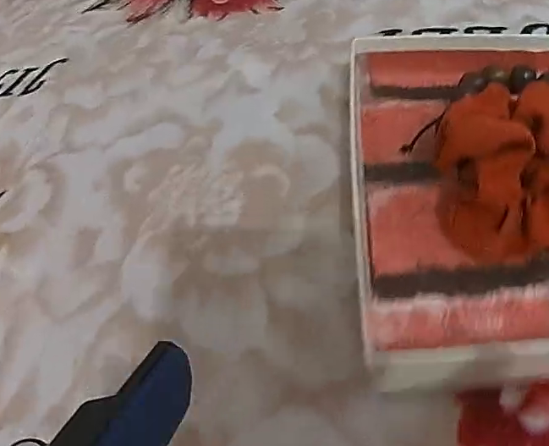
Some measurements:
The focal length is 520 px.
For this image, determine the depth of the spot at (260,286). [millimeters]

Around 256 mm.

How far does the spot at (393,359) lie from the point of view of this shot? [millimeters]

Around 180 mm.

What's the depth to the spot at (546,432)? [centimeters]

Around 17.9 cm.

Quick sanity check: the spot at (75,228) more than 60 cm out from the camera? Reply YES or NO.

NO.

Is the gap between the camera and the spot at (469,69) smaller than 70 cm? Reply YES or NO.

YES.

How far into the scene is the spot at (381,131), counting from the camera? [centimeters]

Around 31.5 cm.

